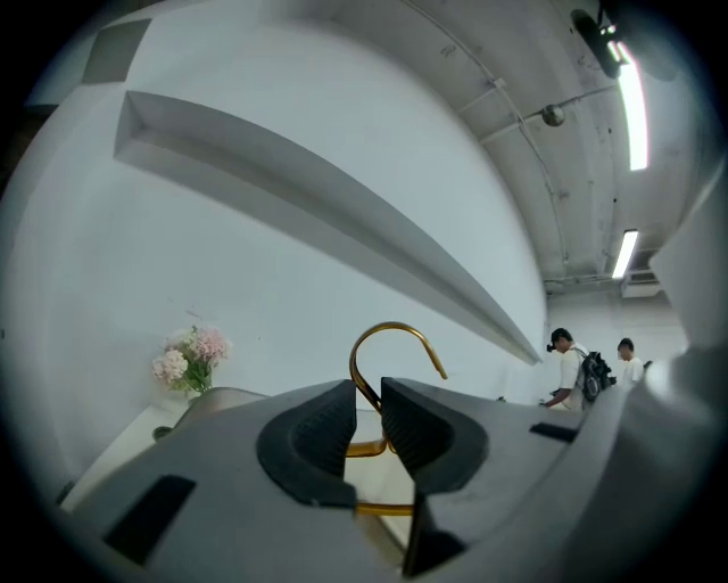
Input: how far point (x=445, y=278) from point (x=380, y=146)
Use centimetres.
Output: 60.4 cm
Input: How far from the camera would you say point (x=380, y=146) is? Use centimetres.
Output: 44.3 cm
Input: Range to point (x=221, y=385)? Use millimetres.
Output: 315 mm
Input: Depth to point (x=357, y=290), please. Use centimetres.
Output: 55.0 cm
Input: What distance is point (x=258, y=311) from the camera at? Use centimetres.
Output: 39.0 cm
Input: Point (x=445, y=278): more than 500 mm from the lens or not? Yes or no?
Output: yes
